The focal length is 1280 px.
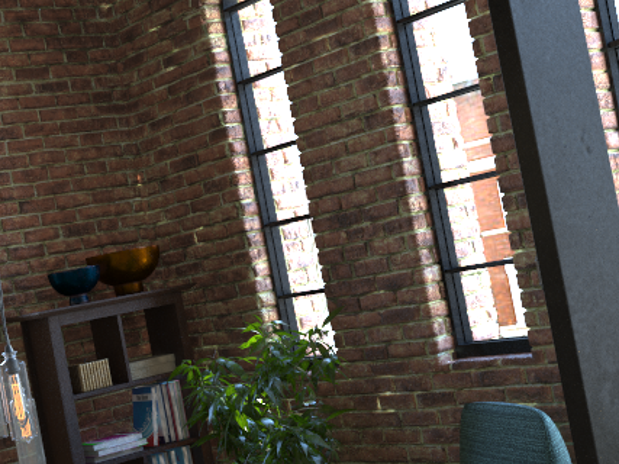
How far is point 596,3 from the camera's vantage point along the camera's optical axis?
4.38 metres

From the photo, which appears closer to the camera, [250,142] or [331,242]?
[331,242]

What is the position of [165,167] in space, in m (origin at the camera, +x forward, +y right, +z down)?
(5.76, -0.65, -0.29)

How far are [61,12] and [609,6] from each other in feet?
8.24

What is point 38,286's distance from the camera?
5479 millimetres

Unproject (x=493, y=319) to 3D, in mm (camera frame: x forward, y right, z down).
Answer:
(4712, 646, 315)

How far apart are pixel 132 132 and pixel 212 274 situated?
818 mm

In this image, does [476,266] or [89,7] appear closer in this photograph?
[476,266]

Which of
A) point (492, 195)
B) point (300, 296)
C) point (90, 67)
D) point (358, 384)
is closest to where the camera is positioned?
point (492, 195)

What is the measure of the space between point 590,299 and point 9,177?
507cm

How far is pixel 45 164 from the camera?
18.4 ft

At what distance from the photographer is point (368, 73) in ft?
15.8

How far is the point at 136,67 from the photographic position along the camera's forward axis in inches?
230

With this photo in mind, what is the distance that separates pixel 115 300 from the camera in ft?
17.4

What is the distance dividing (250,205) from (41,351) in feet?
3.54

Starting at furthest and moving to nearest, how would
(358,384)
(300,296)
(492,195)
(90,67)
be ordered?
(90,67) → (300,296) → (358,384) → (492,195)

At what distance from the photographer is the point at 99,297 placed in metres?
5.68

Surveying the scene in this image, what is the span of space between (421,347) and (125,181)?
179 centimetres

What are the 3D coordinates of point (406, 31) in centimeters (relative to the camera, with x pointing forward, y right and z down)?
(484, 34, -74)

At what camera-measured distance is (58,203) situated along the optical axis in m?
5.61

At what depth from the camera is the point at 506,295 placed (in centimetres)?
466

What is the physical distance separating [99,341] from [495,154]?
6.26 feet

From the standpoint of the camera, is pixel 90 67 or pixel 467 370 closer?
pixel 467 370
